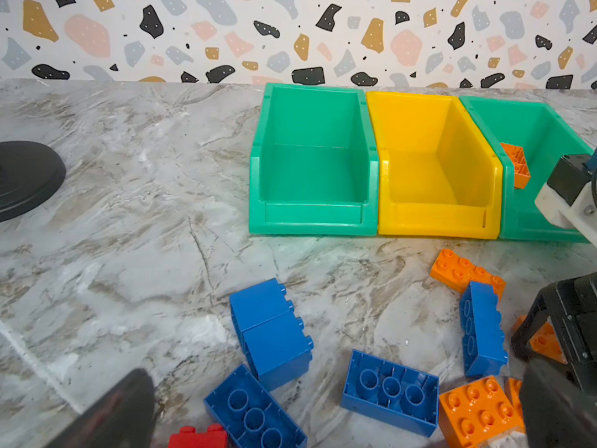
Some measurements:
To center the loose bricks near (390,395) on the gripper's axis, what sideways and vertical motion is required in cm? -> right 3.8 cm and down 15.8 cm
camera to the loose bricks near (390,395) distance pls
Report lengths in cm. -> 25.9 cm
